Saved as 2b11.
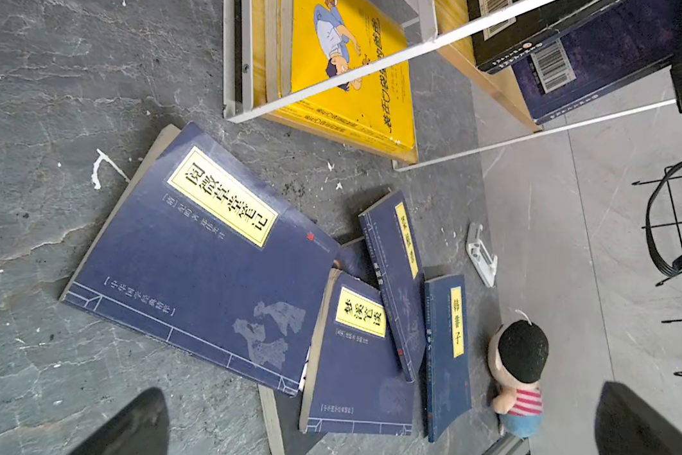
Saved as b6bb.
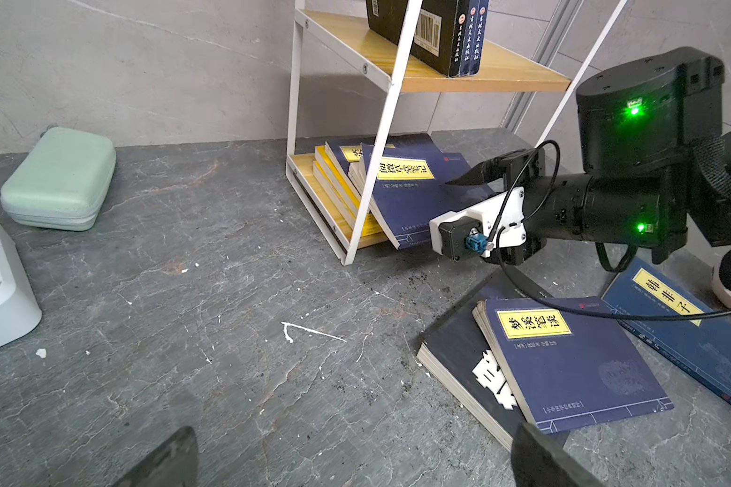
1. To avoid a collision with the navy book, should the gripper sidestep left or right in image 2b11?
right
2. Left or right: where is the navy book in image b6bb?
right
